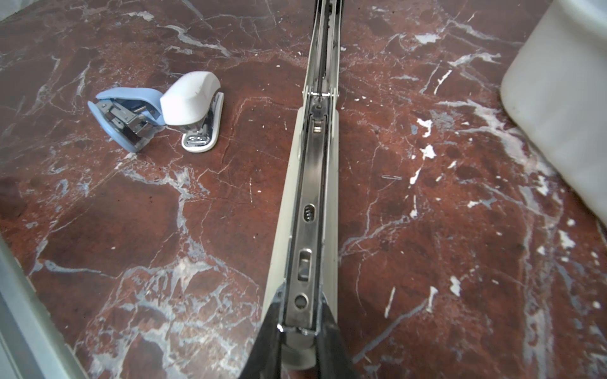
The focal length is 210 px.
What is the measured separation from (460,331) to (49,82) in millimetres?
415

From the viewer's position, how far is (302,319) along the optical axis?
0.080m

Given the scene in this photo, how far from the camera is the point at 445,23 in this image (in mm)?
208

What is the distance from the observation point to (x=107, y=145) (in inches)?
7.33

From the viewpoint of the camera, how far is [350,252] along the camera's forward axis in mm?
126

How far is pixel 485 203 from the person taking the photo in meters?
0.131

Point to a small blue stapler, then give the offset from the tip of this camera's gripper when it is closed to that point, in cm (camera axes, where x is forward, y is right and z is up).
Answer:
[125, 117], offset (7.4, -13.3, 10.5)

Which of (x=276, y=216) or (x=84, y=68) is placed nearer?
(x=276, y=216)

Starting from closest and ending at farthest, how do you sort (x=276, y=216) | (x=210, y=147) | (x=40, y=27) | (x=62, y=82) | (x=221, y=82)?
(x=276, y=216), (x=210, y=147), (x=221, y=82), (x=62, y=82), (x=40, y=27)

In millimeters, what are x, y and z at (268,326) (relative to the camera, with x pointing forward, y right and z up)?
(74, -9, -44)

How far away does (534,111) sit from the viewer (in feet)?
0.433

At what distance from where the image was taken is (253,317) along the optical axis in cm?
11.7

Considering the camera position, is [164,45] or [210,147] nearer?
[210,147]

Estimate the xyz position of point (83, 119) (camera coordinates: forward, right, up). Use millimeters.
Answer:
(204, -203, 65)

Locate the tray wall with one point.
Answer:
[565, 114]

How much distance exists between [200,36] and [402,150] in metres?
0.248

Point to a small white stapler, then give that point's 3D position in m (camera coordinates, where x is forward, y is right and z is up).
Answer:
(193,102), at (0.148, -0.071, 0.058)

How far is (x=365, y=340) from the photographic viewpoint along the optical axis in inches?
4.24

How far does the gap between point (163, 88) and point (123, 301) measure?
0.179 meters

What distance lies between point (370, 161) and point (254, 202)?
0.085m
